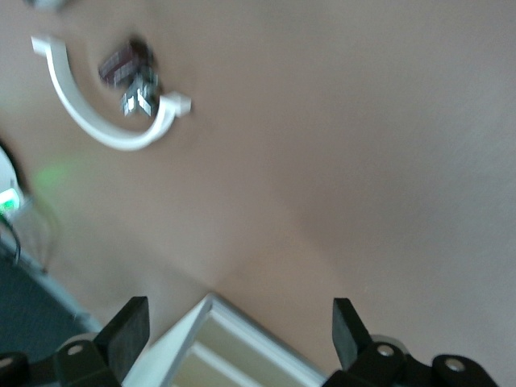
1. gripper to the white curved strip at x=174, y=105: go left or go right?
left
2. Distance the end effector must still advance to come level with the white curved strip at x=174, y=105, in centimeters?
18.8
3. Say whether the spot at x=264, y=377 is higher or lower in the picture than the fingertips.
lower
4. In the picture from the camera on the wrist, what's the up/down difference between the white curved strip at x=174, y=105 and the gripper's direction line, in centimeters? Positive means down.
-14.6
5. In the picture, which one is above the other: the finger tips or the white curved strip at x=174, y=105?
the white curved strip at x=174, y=105
